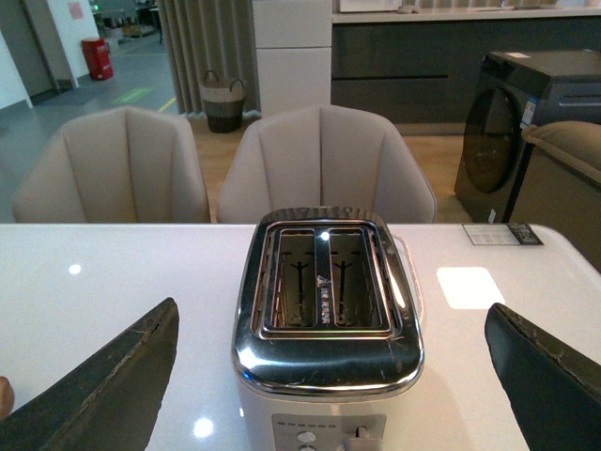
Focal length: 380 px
jaw tips to the silver two-slot toaster at (324, 311) forward along the approach axis	16.2 cm.
